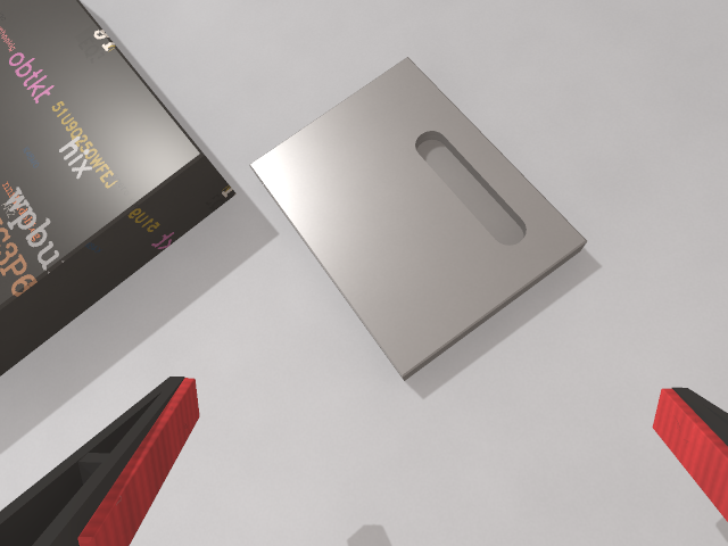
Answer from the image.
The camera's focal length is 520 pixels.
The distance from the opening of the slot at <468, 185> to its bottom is 0.2 in.
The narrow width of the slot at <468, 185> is 0.4 in.
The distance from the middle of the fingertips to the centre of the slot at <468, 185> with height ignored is 2.7 in.
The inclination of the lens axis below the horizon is 70°.
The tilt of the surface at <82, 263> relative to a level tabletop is 90°.
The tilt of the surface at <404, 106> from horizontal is 0°.
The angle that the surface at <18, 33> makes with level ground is 0°.
